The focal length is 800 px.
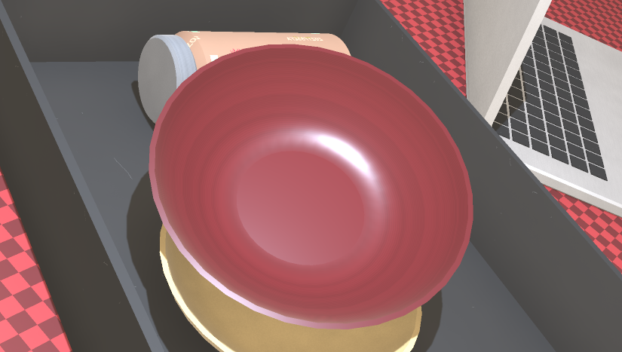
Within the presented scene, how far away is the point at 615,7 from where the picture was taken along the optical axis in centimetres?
107.3

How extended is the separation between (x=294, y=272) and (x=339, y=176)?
0.074m

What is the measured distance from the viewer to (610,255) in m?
0.635

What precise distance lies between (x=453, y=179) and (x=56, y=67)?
27.2 cm

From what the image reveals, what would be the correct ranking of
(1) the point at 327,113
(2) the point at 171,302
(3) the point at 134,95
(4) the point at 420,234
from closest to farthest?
(2) the point at 171,302, (4) the point at 420,234, (1) the point at 327,113, (3) the point at 134,95

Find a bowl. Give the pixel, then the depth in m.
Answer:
(311, 186), 0.481 m

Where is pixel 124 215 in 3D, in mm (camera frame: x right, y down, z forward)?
(-108, 23, 464)

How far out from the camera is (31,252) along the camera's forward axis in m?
0.424

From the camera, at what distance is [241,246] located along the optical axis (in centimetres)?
44.7

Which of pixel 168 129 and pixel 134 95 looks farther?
pixel 134 95

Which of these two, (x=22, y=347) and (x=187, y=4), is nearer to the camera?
(x=22, y=347)

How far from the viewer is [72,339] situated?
0.390m

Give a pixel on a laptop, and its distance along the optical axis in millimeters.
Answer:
(551, 97), 770 millimeters

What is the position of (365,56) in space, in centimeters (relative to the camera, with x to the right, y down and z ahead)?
(4.3, -9.6, 64.4)

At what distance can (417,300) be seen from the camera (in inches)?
16.34

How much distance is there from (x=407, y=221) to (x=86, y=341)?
0.646ft

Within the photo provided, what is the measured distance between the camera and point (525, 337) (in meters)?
0.522

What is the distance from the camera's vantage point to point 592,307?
497mm

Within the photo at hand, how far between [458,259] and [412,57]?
21.5 centimetres
